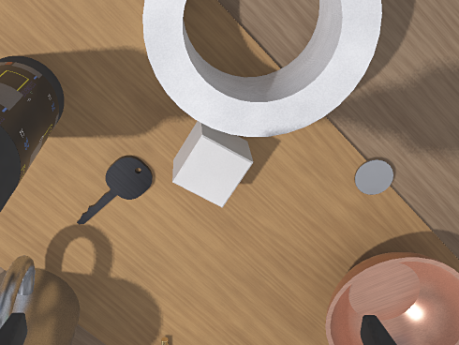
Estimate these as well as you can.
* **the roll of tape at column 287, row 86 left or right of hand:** Right
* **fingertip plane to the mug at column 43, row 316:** 0.138 m
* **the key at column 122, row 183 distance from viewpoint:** 0.339 m
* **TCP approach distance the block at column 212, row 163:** 0.150 m
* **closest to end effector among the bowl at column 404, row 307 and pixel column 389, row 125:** Pixel column 389, row 125
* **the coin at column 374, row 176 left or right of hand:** Right
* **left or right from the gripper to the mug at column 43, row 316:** Left
